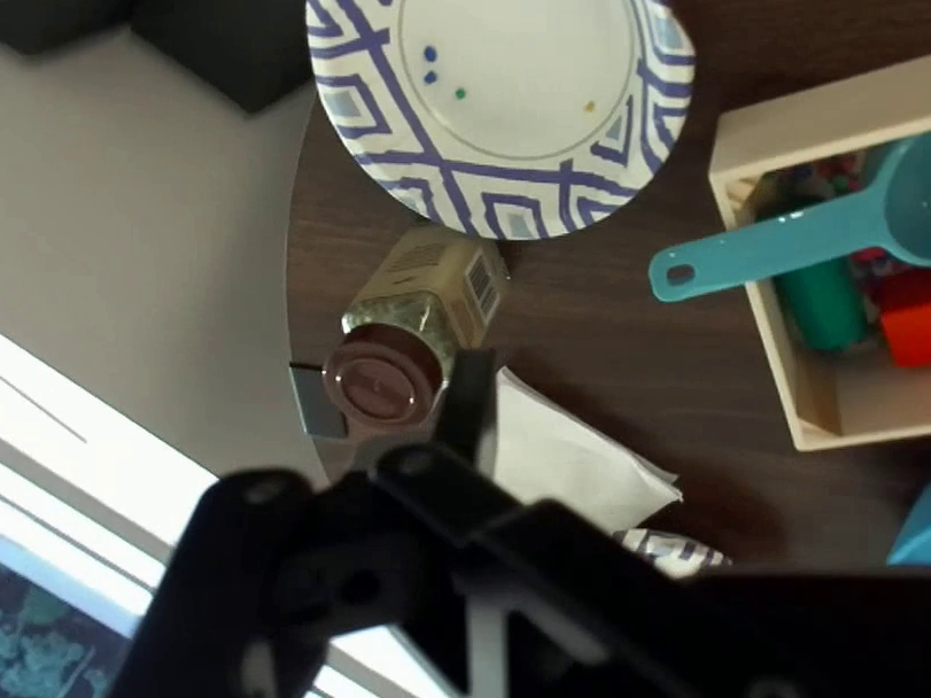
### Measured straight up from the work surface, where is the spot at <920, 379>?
27 millimetres

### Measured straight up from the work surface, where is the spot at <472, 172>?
16 millimetres

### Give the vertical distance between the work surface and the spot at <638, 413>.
0 millimetres

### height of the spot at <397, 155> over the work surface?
24 millimetres

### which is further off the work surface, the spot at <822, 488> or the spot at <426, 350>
the spot at <426, 350>

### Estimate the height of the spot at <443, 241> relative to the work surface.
25 millimetres

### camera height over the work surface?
333 millimetres

